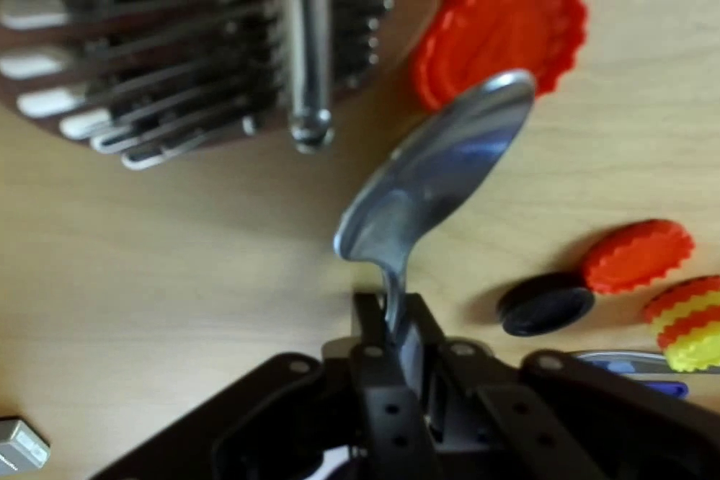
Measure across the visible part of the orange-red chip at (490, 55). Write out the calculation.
Actual span: about 3.2 cm
Edge pixels: (416, 55), (574, 55)
Span in the image = 574 - 416 = 158 px
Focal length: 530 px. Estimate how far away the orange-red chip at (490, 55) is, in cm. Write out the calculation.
Depth = focal length * actual span / span in the image = 530 * 3.2 / 158 = 10.7 cm
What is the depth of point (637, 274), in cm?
16.8
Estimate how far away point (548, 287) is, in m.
0.172
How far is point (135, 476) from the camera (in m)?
0.087
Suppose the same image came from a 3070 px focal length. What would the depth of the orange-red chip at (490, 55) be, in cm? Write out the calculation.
Depth = focal length * actual span / span in the image = 3070 * 3.2 / 158 = 62.2 cm
